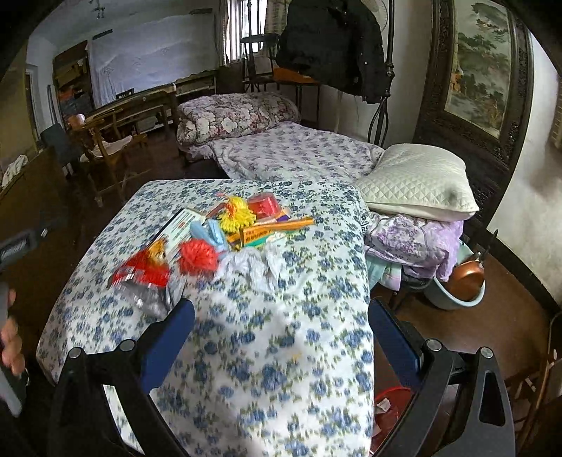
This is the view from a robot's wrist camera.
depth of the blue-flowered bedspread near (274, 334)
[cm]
21.3 centimeters
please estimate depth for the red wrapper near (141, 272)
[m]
0.186 meters
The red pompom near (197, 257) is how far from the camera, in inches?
9.2 inches
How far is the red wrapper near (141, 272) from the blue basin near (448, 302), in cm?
92.8 centimeters
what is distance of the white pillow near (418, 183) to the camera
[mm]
462 millimeters
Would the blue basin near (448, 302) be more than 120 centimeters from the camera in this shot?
no
